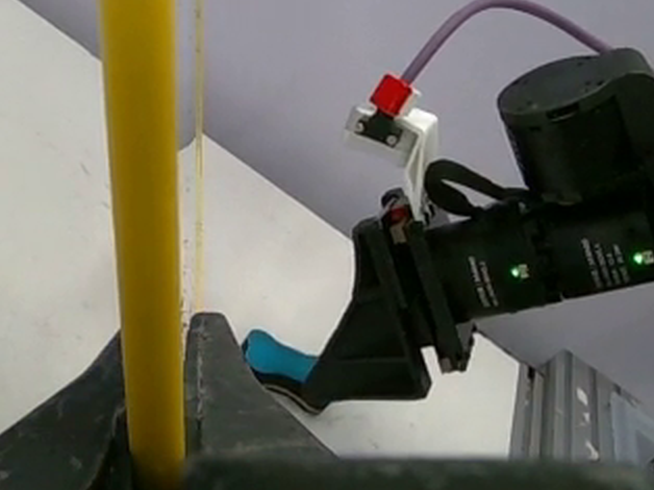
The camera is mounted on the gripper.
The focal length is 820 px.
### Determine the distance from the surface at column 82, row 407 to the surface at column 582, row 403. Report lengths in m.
around 0.765 m

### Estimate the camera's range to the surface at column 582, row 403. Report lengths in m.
around 0.800 m

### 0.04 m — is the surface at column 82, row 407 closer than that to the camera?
no

